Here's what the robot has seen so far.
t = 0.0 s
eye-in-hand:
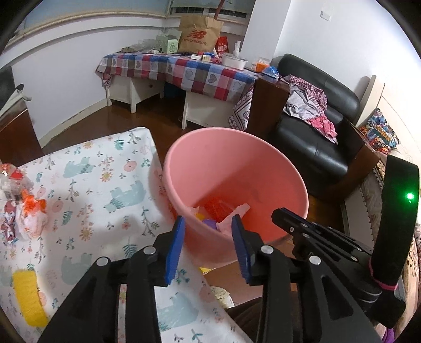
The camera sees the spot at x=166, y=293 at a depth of 0.136 meters.
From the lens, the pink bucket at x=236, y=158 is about 0.336 meters away.
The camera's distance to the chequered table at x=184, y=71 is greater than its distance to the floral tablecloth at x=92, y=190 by 0.625 meters.
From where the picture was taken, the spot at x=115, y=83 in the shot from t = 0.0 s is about 1.081 meters away.
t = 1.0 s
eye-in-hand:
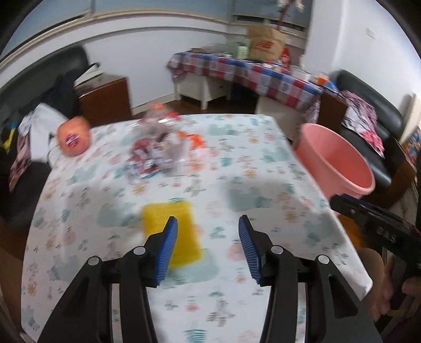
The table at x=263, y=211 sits 0.212 meters from the camera.
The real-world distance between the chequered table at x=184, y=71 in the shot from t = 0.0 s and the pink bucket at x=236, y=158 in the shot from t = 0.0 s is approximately 0.805 meters.
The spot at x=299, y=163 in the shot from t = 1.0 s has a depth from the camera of 0.272 meters.
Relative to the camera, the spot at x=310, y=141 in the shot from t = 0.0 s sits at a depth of 0.782 meters.
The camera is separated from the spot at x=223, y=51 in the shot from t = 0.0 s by 1.176 meters.
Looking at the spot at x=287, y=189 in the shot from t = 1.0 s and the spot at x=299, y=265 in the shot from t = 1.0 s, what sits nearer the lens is the spot at x=299, y=265 in the shot from t = 1.0 s.
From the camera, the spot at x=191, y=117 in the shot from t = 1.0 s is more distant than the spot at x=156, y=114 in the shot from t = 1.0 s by 0.110 meters.
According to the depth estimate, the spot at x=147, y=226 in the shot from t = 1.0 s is 0.170 meters from the camera.
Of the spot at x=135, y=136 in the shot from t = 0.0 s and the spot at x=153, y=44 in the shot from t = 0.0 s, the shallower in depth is the spot at x=135, y=136 in the shot from t = 0.0 s.
